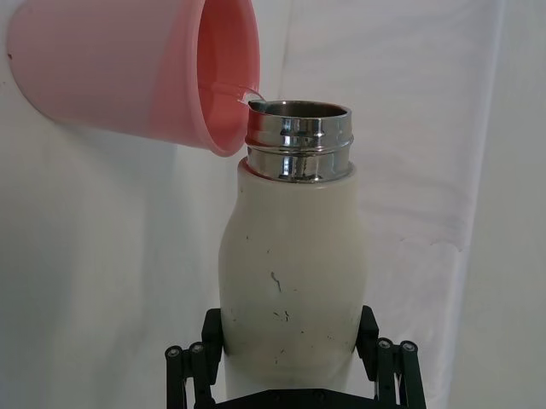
<question>Find the thermos. Give the pixel, then the depth in millimetres.</question>
<answer>(290, 265), 123 millimeters</answer>
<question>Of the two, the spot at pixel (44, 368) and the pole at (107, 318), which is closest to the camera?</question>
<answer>Not visible.</answer>
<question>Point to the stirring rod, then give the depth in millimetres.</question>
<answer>Stirring rod not found.</answer>
